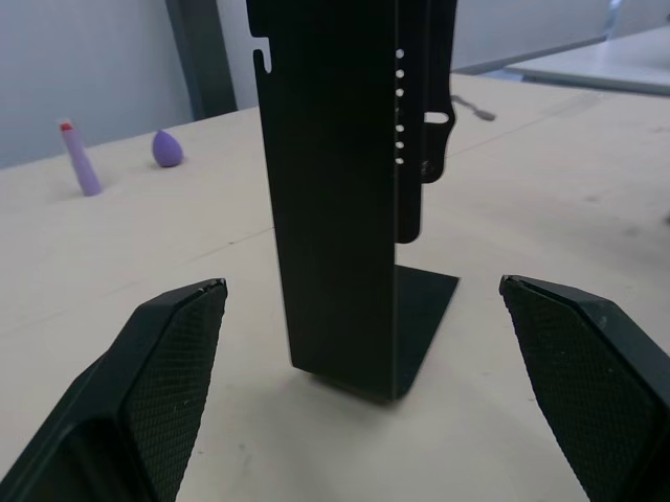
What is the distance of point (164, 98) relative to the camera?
81.4cm

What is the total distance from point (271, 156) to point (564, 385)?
0.364 feet

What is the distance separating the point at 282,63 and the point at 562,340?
103 mm

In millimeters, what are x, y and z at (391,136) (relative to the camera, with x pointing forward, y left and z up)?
(121, -19, 34)

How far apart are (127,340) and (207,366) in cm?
2.4

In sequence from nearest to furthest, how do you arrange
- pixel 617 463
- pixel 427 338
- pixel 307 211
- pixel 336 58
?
1. pixel 617 463
2. pixel 336 58
3. pixel 307 211
4. pixel 427 338

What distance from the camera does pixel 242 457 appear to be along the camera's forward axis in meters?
0.17

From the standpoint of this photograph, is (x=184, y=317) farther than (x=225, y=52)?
No

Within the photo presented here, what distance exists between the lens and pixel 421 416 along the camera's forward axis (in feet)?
0.61

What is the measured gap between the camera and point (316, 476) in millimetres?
166

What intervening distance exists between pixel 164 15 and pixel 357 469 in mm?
862

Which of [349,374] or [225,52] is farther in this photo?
[225,52]

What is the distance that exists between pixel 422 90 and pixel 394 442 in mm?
142

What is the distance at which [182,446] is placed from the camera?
0.07 metres

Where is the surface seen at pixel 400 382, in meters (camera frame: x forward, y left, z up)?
(0.198, -0.035, -0.062)

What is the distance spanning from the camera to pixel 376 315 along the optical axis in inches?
6.31

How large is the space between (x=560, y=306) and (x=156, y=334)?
7.3 cm

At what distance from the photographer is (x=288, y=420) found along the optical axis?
0.19 meters

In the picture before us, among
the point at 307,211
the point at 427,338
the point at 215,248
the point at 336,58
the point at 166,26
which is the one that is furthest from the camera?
the point at 166,26

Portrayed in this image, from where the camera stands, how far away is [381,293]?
0.15 meters

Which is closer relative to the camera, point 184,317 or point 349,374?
point 184,317

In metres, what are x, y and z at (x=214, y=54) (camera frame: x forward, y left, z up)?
(0.786, 0.215, 0.378)

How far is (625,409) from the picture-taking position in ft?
0.20
